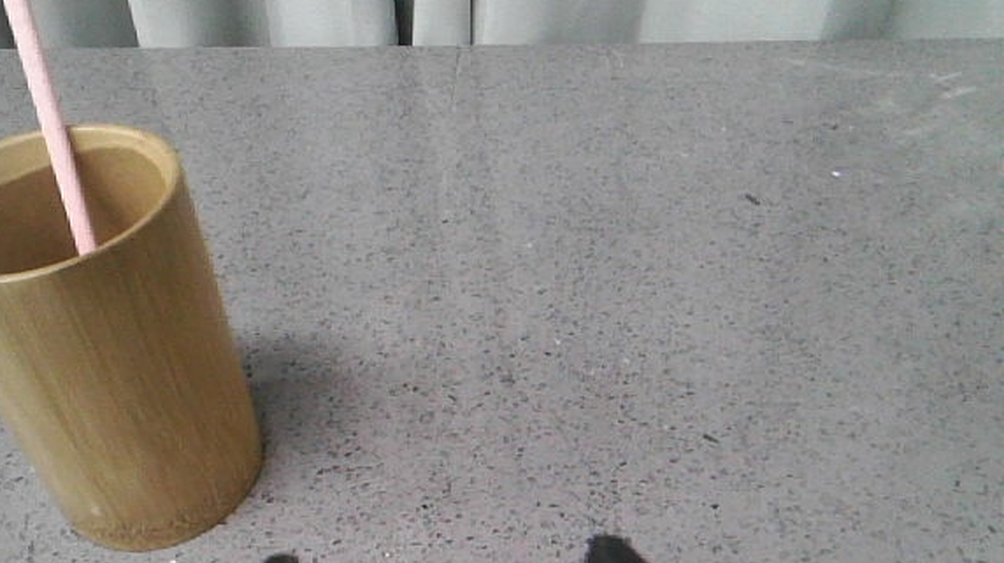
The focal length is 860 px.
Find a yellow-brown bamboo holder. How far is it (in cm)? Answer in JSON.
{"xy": [100, 370], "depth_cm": 25.2}
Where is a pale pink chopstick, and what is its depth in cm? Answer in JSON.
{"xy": [41, 104], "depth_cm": 26.7}
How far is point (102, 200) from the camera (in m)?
0.296
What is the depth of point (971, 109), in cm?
51.2
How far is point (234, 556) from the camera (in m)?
0.314
